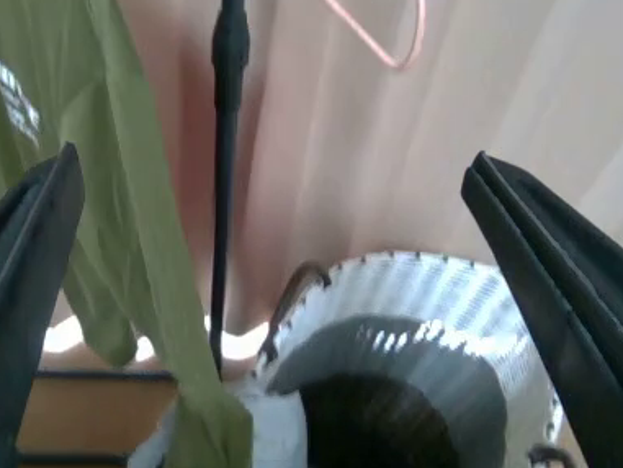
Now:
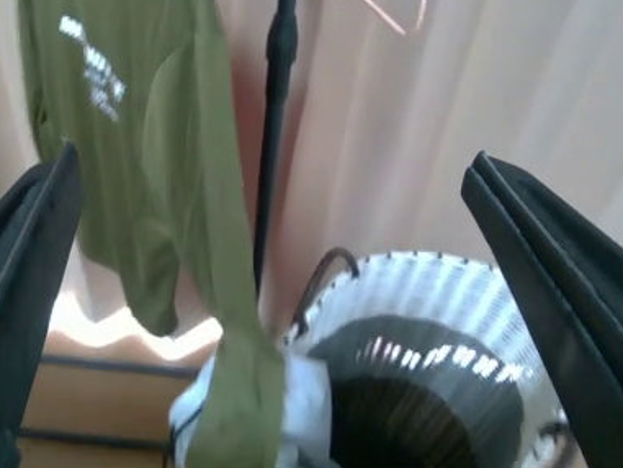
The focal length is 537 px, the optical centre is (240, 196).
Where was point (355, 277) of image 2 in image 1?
[327, 287]
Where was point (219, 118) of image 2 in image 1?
[152, 176]
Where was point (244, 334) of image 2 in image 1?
[203, 401]
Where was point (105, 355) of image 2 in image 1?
[64, 363]
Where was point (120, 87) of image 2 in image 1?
[34, 112]
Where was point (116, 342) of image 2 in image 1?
[73, 349]
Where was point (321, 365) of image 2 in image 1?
[294, 398]
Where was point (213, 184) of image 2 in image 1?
[151, 250]
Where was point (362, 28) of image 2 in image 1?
[324, 6]
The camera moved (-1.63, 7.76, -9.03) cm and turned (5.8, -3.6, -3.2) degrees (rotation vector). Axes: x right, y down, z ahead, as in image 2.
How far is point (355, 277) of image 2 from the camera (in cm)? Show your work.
In image 1: (327, 287)
Lens distortion: small
Corrected for the turn = (327, 287) rotated by (-5.8, 3.6, 3.2) degrees = (358, 351)
Shift in y = 351 - 277 = 74 px
Pixels from centre = 351 - 196 = 155 px
Depth = (focal length * move down - pixels from centre * move ahead) / shift = (537 * 7.76 - 155 * (-9.03)) / 74 = (4167.12 - (-1399.65)) / 74 = 5566.77 / 74 = 75.2 cm
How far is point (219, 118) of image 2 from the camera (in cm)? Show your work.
In image 1: (152, 176)
Lens distortion: small
Corrected for the turn = (152, 176) rotated by (-5.8, 3.6, 3.2) degrees = (186, 226)
Shift in y = 226 - 118 = 108 px
Pixels from centre = 226 - 196 = 30 px
Depth = (focal length * move down - pixels from centre * move ahead) / shift = (537 * 7.76 - 30 * (-9.03)) / 108 = (4167.12 - (-270.9)) / 108 = 4438.02 / 108 = 41.1 cm
